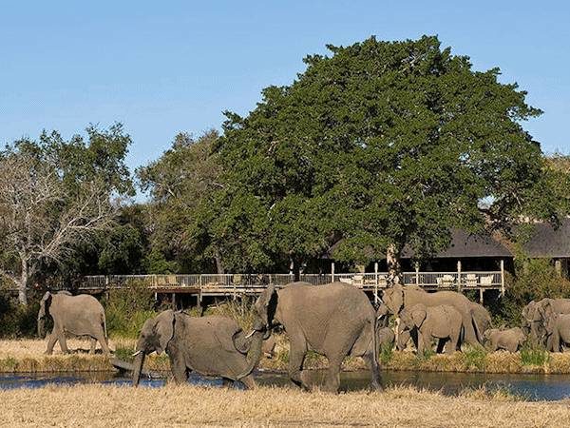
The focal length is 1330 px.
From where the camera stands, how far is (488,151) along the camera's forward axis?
155 feet

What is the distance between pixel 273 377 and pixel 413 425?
14484 millimetres

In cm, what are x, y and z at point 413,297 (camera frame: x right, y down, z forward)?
(418, 270, 4328)

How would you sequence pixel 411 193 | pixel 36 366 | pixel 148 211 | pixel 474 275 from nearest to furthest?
pixel 36 366
pixel 411 193
pixel 474 275
pixel 148 211

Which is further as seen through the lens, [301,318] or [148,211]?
[148,211]

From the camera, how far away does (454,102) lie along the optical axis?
48.6 meters

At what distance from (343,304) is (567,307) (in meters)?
20.5

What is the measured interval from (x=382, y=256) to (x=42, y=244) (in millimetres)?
16403

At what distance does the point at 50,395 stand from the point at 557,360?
57.4 feet

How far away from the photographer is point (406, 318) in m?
39.0

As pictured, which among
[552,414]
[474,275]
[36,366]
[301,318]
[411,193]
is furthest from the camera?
[474,275]

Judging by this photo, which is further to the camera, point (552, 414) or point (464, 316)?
point (464, 316)

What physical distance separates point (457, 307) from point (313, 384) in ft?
54.9

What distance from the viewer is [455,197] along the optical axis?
155 ft

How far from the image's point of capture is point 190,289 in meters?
59.7

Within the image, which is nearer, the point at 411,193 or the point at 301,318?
the point at 301,318

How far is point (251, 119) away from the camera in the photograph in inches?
2045

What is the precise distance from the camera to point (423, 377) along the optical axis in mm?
32664

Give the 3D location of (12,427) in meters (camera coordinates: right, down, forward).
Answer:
(-3.29, 2.58, 15.97)

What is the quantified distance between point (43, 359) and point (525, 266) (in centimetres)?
3430

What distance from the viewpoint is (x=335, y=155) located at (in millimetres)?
48503

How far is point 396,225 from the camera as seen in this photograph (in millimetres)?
46526

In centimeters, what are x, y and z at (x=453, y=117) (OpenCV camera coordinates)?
(611, -350, 4837)
